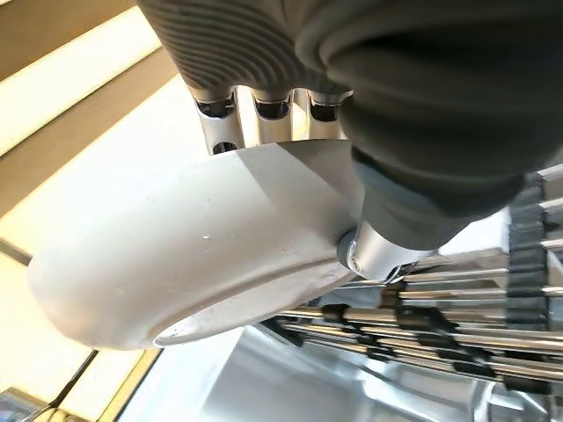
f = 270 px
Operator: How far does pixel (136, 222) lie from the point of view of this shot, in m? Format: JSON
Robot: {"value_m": 0.095}
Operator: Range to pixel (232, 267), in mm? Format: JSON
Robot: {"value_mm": 105}
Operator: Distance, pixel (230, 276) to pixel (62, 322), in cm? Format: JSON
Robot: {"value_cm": 7.5}
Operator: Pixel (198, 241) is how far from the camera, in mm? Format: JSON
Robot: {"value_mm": 98}
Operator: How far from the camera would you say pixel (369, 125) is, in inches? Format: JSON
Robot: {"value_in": 2.2}
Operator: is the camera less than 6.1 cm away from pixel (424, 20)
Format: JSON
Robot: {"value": true}
